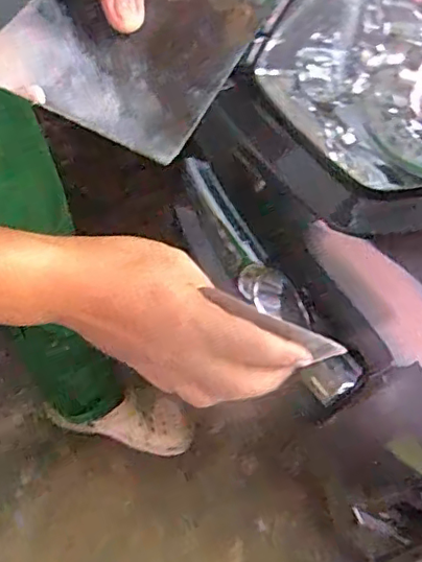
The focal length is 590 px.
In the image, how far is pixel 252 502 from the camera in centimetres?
110.1

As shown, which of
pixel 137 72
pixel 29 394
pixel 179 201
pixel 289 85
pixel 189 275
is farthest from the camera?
pixel 29 394

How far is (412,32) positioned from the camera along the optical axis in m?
0.520

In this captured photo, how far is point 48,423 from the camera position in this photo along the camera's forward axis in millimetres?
1161

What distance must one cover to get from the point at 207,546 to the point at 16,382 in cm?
47.5

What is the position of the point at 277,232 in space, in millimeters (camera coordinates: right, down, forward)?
(62, -47, 560)

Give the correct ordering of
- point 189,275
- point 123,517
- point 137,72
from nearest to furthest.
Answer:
point 137,72, point 189,275, point 123,517

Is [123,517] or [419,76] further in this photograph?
[123,517]

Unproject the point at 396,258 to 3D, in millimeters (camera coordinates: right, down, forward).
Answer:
(140, -18, 456)

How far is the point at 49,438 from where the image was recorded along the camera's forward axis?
113.9 cm

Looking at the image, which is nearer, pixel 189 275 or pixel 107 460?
pixel 189 275

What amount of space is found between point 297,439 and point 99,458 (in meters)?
0.373

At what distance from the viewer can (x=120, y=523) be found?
3.501 ft

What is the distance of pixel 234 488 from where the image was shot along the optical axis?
1111mm

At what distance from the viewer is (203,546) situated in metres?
1.045

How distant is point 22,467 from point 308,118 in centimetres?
83.3

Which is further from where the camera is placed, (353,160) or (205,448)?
(205,448)

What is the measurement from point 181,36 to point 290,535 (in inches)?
38.48

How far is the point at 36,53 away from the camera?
0.976 ft

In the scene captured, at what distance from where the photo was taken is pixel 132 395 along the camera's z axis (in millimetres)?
1138

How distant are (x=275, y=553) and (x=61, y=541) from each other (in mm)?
364

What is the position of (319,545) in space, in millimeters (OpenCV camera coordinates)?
(183, 449, 1069)

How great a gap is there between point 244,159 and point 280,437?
72.0 centimetres
